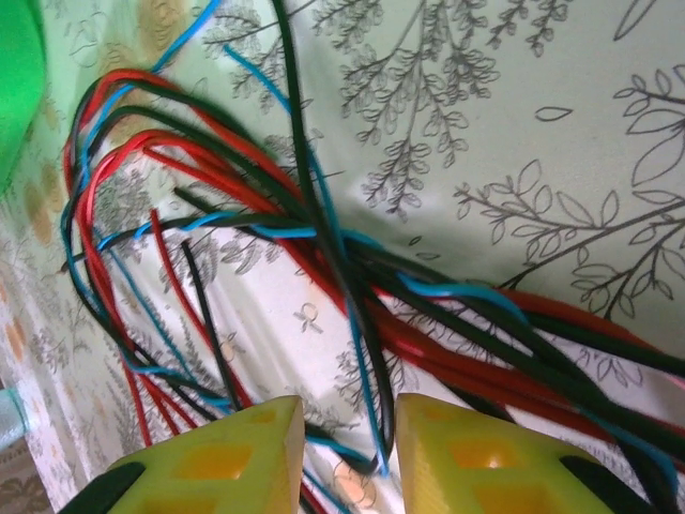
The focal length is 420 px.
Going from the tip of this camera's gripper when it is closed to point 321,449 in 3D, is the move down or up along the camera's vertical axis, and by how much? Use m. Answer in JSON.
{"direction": "down", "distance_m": 0.027}

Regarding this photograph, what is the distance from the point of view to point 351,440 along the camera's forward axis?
4.96 inches

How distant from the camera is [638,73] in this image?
6.3cm

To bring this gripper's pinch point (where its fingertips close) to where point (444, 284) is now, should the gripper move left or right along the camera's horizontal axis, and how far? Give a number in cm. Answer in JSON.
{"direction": "right", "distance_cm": 1.9}

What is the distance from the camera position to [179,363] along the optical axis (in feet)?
0.605

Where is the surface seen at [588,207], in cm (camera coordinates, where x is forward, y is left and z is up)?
(7.2, -4.2, 0.9)

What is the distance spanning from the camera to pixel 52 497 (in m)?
0.466

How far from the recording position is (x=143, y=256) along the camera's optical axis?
0.181 m

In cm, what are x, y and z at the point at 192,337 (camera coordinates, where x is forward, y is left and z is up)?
(17.2, 6.3, -3.3)

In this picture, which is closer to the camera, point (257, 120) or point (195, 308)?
point (257, 120)

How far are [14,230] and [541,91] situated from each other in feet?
1.167

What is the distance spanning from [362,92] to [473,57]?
0.086 ft

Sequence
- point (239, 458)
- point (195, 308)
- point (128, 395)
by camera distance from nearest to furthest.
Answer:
1. point (239, 458)
2. point (195, 308)
3. point (128, 395)

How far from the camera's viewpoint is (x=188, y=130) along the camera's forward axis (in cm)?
13.4

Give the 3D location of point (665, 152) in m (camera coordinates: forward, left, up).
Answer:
(0.064, -0.049, 0.016)

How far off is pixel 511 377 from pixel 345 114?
0.221 ft

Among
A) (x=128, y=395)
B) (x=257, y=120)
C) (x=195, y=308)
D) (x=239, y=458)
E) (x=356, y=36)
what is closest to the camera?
(x=239, y=458)

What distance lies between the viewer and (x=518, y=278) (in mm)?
83

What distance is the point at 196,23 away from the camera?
0.122m

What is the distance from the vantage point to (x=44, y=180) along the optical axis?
0.236m

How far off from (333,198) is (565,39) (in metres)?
0.059

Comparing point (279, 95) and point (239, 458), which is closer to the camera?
point (239, 458)

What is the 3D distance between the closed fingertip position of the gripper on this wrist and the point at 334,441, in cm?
4.4

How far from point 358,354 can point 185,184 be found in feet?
0.283

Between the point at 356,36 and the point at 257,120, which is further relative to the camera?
the point at 257,120

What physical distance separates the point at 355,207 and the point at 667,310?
0.065m

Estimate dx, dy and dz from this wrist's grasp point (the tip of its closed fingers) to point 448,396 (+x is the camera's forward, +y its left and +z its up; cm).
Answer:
(0.6, -2.4, 0.2)
